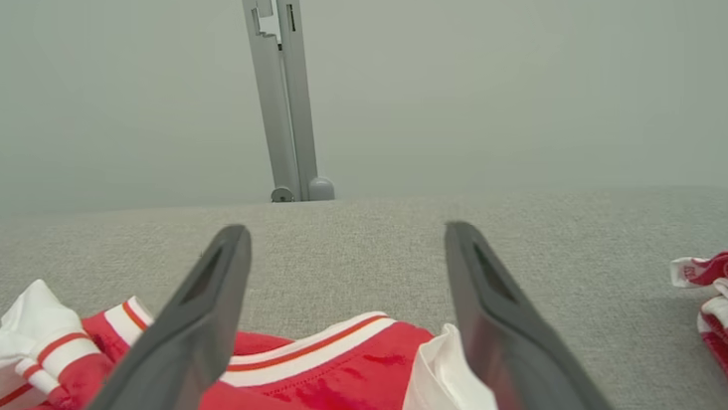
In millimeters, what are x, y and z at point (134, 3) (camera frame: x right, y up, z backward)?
(-307, 269, -629)

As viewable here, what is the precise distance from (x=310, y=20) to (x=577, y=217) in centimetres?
43.2

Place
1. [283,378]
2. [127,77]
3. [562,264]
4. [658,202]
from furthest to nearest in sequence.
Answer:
[127,77], [658,202], [562,264], [283,378]

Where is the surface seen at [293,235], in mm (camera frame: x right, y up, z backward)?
(-57, -25, -392)

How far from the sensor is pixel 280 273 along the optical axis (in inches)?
13.52

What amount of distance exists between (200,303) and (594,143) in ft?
2.451

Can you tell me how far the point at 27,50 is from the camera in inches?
25.86

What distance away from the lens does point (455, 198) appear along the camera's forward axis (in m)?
0.443

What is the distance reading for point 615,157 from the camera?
0.739 meters

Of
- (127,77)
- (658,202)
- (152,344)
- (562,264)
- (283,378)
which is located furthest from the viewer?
(127,77)

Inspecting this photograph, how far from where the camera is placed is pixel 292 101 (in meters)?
0.707

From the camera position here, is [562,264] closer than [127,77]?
Yes

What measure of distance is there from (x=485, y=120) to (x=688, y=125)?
282 mm

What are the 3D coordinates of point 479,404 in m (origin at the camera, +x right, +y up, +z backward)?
(0.047, -0.081, -0.203)

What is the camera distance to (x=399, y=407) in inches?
8.98

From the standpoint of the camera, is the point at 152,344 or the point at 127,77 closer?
the point at 152,344

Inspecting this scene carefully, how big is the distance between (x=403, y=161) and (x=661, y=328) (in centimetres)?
49.4

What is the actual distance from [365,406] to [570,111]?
60.1cm

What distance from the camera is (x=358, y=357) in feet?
0.813

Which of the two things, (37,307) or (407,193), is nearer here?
(37,307)

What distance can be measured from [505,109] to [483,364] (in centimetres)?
66.7

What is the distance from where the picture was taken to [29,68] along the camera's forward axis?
669 mm

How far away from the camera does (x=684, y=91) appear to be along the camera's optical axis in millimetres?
691
